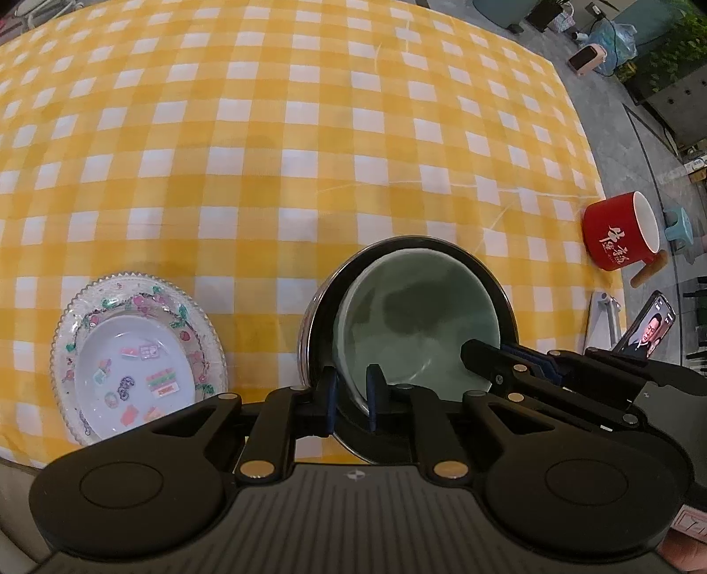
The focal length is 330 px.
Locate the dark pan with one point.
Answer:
(495, 282)

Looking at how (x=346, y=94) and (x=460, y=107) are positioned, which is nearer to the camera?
(x=346, y=94)

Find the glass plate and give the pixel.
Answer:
(89, 309)

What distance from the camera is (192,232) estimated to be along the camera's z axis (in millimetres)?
218

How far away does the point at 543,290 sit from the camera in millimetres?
306

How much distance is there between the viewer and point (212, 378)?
0.20m

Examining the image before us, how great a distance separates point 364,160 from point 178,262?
170mm

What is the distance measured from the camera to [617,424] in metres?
0.09

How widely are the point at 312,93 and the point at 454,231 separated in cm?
18.1

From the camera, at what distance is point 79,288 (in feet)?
0.61

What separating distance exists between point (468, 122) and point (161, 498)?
384 mm

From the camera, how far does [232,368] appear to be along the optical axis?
21.4cm

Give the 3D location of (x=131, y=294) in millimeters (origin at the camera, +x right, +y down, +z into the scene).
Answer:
(-152, 0, 187)

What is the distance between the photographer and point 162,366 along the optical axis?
188 millimetres

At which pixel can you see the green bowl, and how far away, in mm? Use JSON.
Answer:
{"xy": [416, 317], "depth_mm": 187}

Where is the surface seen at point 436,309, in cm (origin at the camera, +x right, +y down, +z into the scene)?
(4.7, 0.9, 18.5)

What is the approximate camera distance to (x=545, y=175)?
13.11 inches

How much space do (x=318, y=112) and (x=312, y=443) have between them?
0.28m

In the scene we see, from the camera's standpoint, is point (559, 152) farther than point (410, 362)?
Yes
